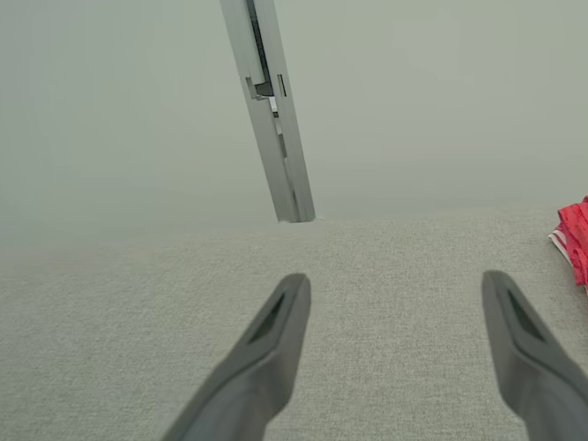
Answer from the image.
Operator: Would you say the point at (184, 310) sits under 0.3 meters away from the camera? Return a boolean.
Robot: false
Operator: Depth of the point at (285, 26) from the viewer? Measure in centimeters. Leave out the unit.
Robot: 71.9
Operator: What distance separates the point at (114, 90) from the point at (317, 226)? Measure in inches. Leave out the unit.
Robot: 20.8
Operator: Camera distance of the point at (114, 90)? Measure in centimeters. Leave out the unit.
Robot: 83.6
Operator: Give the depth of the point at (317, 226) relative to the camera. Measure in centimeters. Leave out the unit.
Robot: 49.7
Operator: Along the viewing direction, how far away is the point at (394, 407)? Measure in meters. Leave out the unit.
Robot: 0.244
